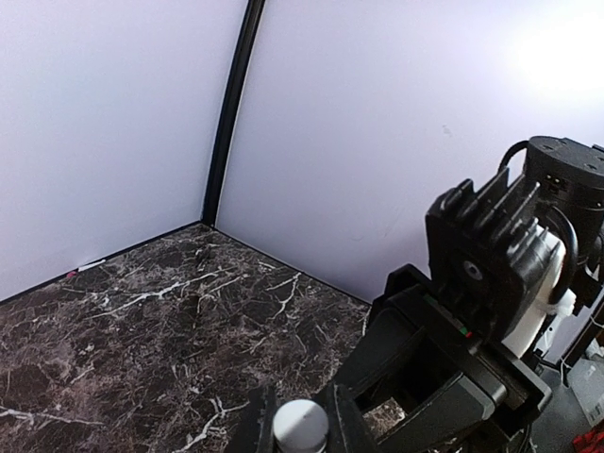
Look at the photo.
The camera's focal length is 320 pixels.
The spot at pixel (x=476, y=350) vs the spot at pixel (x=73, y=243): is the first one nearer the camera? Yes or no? yes
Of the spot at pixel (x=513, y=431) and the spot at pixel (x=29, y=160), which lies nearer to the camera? the spot at pixel (x=513, y=431)
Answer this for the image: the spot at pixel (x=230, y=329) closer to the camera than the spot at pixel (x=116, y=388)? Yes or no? no
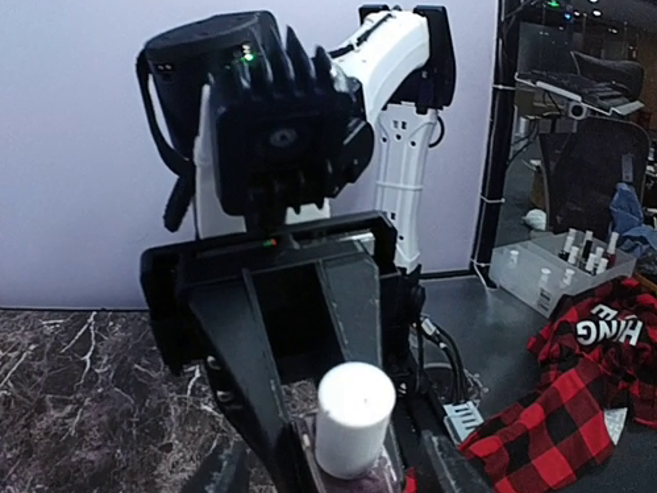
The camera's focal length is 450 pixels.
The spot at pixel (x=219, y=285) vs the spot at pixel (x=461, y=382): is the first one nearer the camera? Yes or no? yes
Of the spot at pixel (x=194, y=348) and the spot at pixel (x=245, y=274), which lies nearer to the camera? the spot at pixel (x=245, y=274)
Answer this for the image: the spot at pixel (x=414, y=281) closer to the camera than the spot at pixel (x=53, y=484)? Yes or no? no
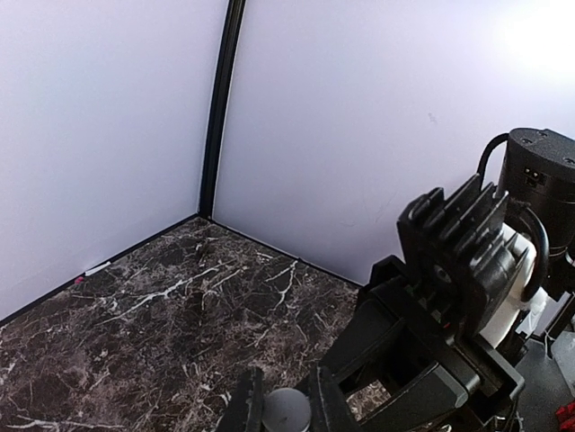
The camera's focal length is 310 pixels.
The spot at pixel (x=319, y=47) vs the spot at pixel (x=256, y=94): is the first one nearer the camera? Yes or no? yes
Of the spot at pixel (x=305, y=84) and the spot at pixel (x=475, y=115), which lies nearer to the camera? the spot at pixel (x=475, y=115)
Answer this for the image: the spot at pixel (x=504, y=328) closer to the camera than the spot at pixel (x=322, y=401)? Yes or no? no
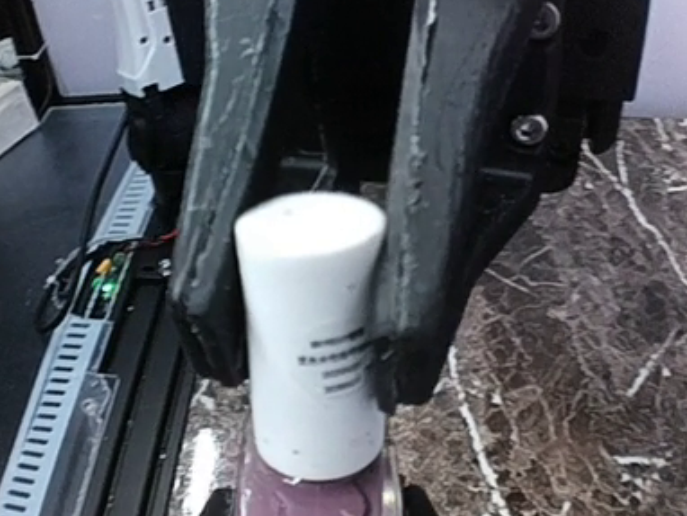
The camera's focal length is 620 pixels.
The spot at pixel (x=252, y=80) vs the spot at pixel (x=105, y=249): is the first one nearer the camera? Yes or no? yes
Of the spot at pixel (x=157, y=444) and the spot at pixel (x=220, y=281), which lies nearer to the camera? the spot at pixel (x=220, y=281)
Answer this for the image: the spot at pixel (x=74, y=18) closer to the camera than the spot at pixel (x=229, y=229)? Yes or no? no
